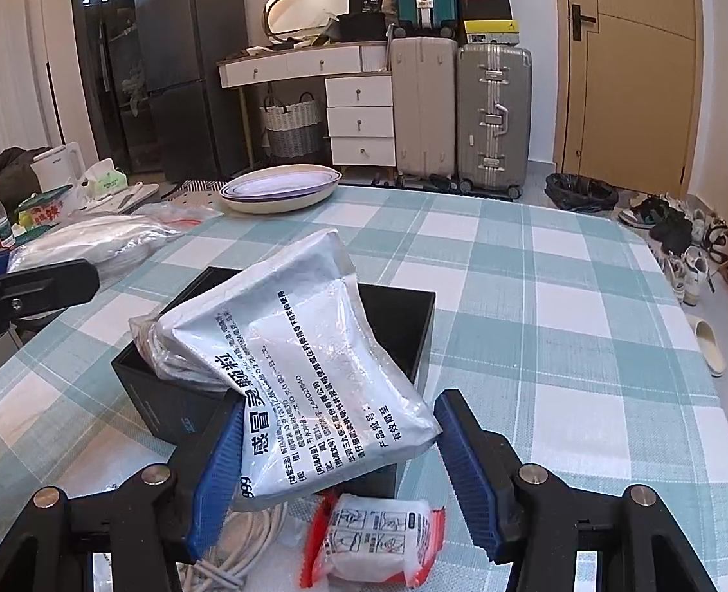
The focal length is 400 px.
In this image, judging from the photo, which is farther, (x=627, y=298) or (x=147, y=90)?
(x=147, y=90)

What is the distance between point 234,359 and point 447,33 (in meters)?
1.912

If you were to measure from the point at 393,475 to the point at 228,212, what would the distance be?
1.700ft

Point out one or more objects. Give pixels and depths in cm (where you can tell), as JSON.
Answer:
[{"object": "white medicine packet", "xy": [319, 370], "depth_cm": 11.3}, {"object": "black box", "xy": [409, 325], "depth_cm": 26.7}, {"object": "white cable", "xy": [229, 557]}, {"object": "red-edged wipe packet", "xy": [377, 541], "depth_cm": 15.7}]

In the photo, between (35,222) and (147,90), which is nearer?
(35,222)

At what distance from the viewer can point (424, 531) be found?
0.167m

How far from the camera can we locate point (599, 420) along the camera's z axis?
0.241 metres

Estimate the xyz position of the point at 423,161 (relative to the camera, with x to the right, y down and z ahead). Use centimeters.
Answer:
(29.7, -65.9, 185.8)

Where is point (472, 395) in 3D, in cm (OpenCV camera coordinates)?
(7.9, 7.1, 27.3)

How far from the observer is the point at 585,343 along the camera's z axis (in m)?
0.309

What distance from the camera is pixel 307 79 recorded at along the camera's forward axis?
2.126 metres

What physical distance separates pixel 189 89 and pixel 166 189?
68.3 cm

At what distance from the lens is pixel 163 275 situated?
1.432 ft

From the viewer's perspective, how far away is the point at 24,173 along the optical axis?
125.5cm

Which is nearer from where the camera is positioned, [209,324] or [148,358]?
[209,324]

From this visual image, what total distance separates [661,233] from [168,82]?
274.4 centimetres

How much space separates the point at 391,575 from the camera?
14.7 centimetres

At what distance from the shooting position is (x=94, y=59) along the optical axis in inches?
79.26
